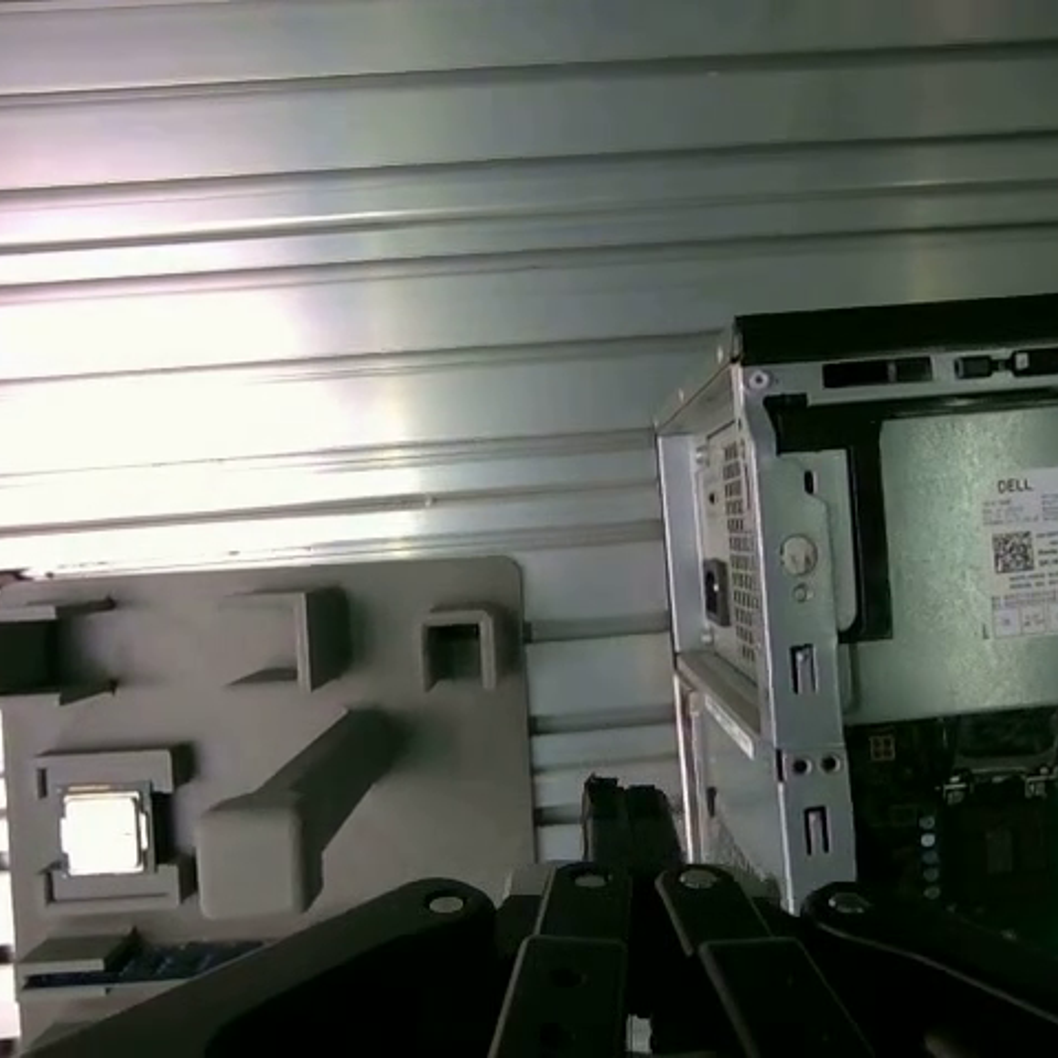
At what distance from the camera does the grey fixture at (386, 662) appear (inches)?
14.5 in
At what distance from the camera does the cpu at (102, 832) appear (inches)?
13.8 in
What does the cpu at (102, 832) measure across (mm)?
35 mm
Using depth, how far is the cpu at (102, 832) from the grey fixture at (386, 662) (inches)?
5.2 in
